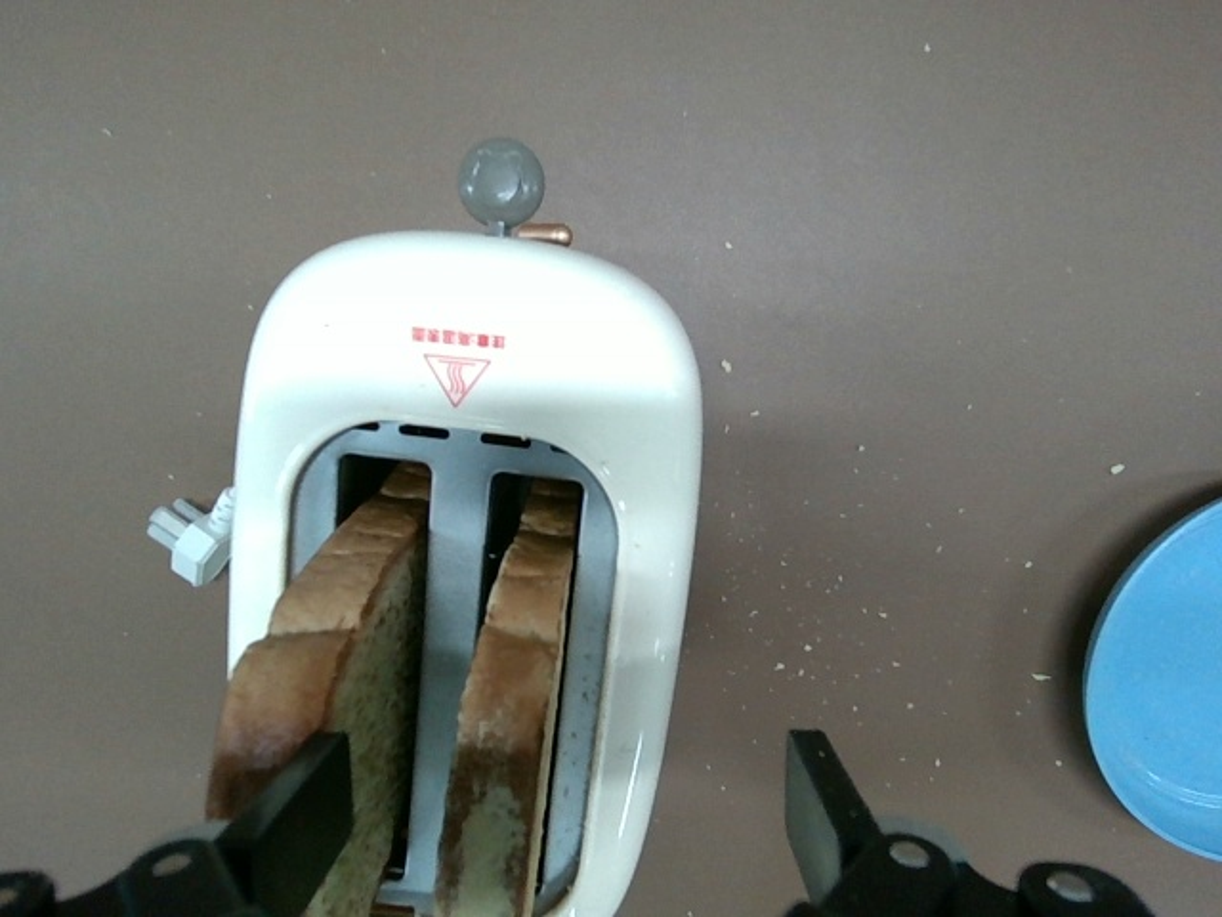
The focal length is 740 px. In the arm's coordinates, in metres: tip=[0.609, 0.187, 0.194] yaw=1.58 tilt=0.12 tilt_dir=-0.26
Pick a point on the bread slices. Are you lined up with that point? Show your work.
Bread slices: pixel (514, 707)
Going straight down, the gripper lands at: (585, 659)
Gap right in the image ~ -0.009 m
Gap up in the image ~ 0.018 m (measured in the arm's xy plane; from this camera angle, the point appears below the landing spot)
Image right, in the arm's axes = (cos(yaw), sin(yaw)) = (cos(1.58), sin(1.58)) = (-0.009, 1.000)
Image up, in the arm's axes = (-sin(yaw), cos(yaw)) = (-1.000, -0.009)
Move = gap right * image right + gap up * image up = -0.009 * (-0.009, 1.000) + 0.018 * (-1.000, -0.009) = (-0.018, -0.009) m
Goal = tip + move = (0.609, 0.187) + (-0.018, -0.009) = (0.591, 0.178) m
Distance to move = sqrt((-0.018)**2 + (-0.009)**2) = 0.02012 m
Lined up (within 0.02 m)? 0.02012 >= 0.02, so no
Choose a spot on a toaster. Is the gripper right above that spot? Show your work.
Toaster: pixel (476, 304)
Going straight down, the gripper lands at: (585, 659)
Gap right in the image ~ -0.025 m
Gap up in the image ~ 0.096 m
Image right, in the arm's axes = (cos(yaw), sin(yaw)) = (cos(1.58), sin(1.58)) = (-0.009, 1.000)
Image up, in the arm's axes = (-sin(yaw), cos(yaw)) = (-1.000, -0.009)
Move = gap right * image right + gap up * image up = -0.025 * (-0.009, 1.000) + 0.096 * (-1.000, -0.009) = (-0.096, -0.026) m
Goal = tip + move = (0.609, 0.187) + (-0.096, -0.026) = (0.513, 0.161) m
Distance to move = sqrt((-0.096)**2 + (-0.026)**2) = 0.099 m
Lined up (within 0.02 m)? 0.099 >= 0.02, so no
